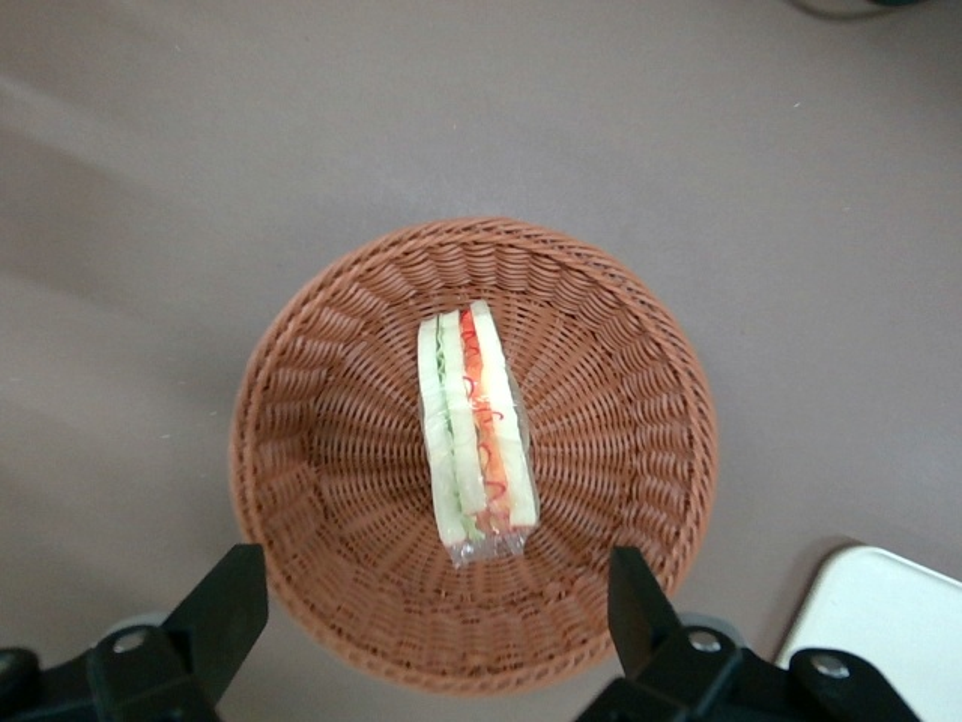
end effector to the tray seen at (886, 634) axial (cm):
23
the basket seen at (332, 497) left/right from fingers (cm; use signs: + is right):
-9
up-down alignment to the tray seen at (886, 634), tool frame (cm; use signs: + is down):
18
measured depth of the sandwich seen at (474, 438) (cm):
29
forward reach from the fingertips to the basket seen at (332, 497) (cm):
22
TCP lateral offset to the tray seen at (886, 634) (cm; count right as positive):
31
